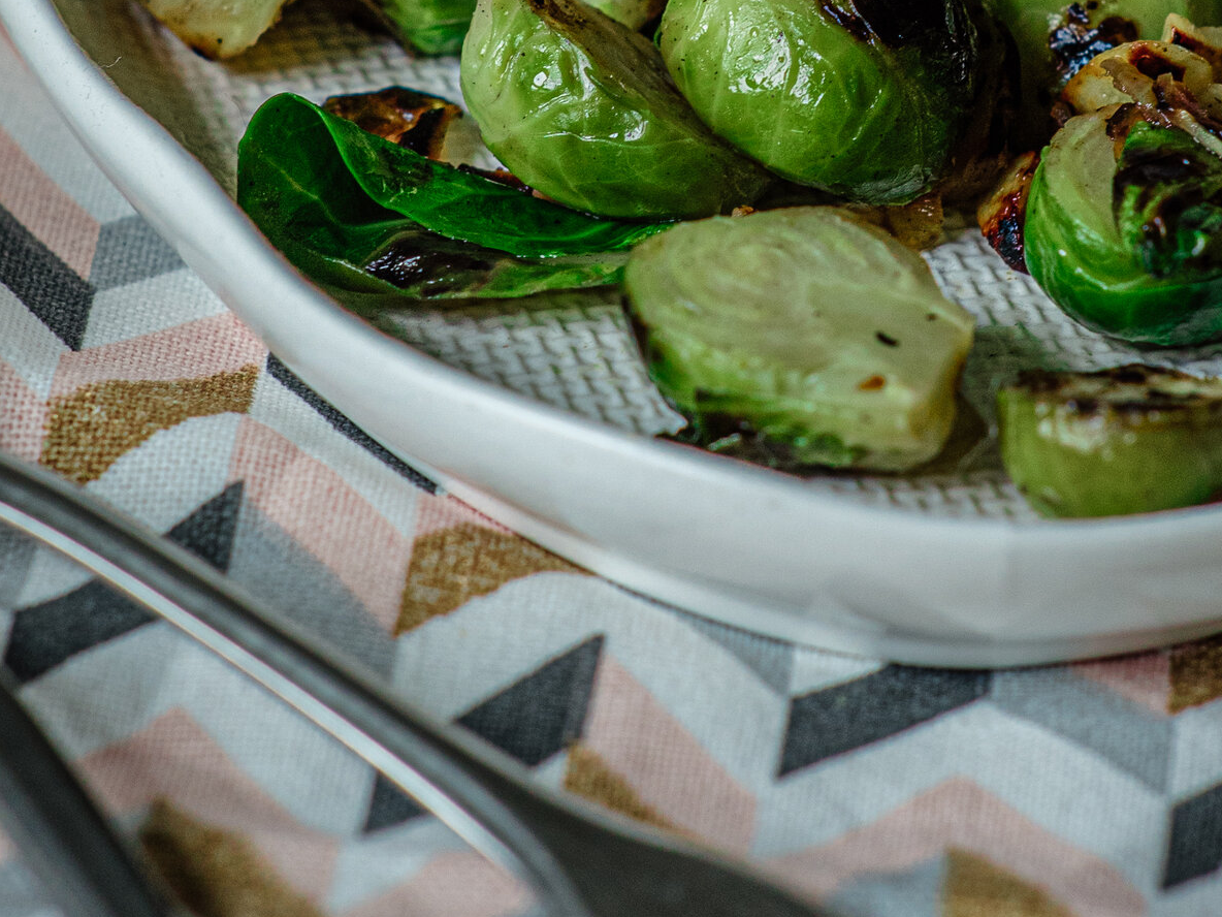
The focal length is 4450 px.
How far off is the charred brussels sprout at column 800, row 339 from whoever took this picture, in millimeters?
456 mm

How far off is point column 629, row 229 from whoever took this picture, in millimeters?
484 mm

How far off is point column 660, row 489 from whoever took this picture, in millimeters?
437 mm

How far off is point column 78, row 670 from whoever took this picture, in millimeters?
458 mm

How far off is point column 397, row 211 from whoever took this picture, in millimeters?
481 mm

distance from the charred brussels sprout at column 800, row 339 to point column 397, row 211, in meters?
0.052 m

